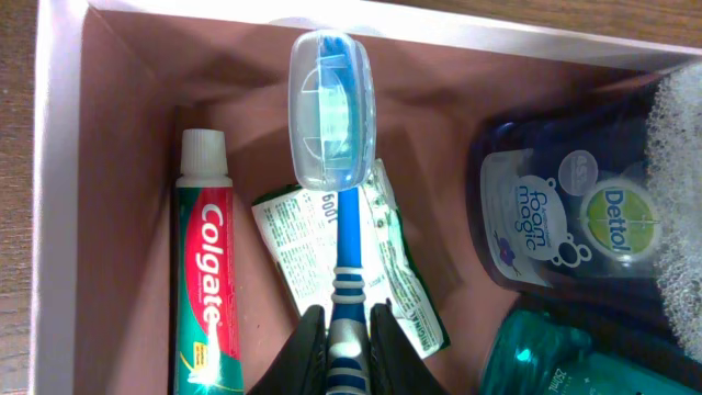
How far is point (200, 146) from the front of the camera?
0.130 metres

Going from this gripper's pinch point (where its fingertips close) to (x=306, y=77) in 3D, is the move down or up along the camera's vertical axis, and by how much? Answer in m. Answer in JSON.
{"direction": "up", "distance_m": 0.061}

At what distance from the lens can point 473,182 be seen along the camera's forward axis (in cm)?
17.5

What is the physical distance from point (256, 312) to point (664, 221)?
5.82 inches

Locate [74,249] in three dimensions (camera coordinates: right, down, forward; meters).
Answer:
(-0.056, 0.010, 0.071)

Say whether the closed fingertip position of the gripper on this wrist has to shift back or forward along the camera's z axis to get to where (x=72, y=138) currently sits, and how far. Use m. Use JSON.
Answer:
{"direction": "back", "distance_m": 0.026}

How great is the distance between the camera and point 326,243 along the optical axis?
0.135m

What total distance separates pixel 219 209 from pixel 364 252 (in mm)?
57

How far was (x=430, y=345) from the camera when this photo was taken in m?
0.147

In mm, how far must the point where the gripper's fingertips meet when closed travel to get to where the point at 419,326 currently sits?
61

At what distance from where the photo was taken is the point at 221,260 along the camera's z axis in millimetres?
133

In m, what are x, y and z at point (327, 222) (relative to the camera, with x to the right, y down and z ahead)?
(-0.009, 0.009, 0.136)

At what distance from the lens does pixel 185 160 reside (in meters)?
0.130

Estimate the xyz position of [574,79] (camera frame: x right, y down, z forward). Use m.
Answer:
(0.075, -0.040, 0.119)

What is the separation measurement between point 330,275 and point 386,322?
57mm

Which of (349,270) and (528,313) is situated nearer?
(349,270)

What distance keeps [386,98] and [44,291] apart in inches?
4.92

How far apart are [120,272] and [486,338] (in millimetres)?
170

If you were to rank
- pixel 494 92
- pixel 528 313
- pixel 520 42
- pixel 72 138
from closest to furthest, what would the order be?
pixel 72 138, pixel 520 42, pixel 494 92, pixel 528 313

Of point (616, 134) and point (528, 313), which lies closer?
point (616, 134)

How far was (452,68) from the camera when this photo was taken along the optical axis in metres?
0.112

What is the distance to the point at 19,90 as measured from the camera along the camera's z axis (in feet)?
0.467

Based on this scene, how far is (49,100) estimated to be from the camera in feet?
0.214

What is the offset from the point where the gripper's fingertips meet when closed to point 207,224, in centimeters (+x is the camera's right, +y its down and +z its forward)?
(-5.2, -2.4, 3.5)

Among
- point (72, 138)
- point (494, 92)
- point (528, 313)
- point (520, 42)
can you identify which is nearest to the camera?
point (72, 138)

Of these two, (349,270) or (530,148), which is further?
(530,148)

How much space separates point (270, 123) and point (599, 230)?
5.20 inches
